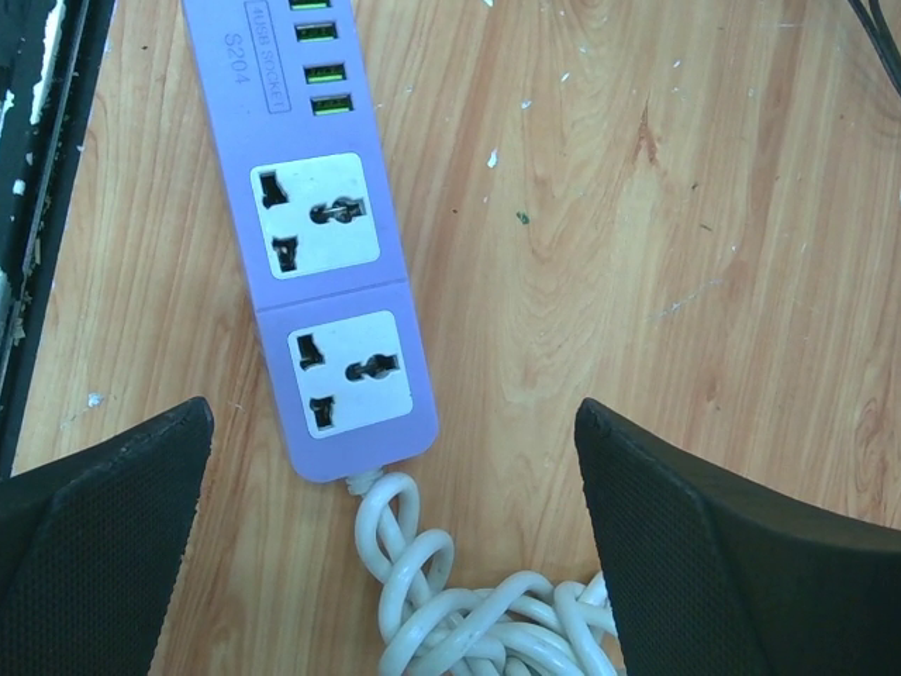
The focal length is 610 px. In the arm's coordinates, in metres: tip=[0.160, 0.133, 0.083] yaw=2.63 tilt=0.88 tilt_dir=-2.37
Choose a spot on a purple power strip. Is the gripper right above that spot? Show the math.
Purple power strip: pixel (290, 109)
Going straight down, the gripper lands at: (352, 393)
Offset right in the picture: about -0.018 m
Offset up in the picture: about 0.086 m
Picture right, in the arm's axes = (cos(yaw), sin(yaw)) = (cos(2.63), sin(2.63)) = (-0.872, 0.490)
Picture up, in the arm's axes = (-sin(yaw), cos(yaw)) = (-0.490, -0.872)
Move = offset right * picture right + offset up * picture up = -0.018 * (-0.872, 0.490) + 0.086 * (-0.490, -0.872) = (-0.026, -0.084) m
New position = tip + move = (0.160, 0.133) + (-0.026, -0.084) = (0.134, 0.049) m
Length of the move = sqrt((-0.026)^2 + (-0.084)^2) = 0.088 m
Lined up (within 0.02 m)? 0.088 >= 0.02, so no
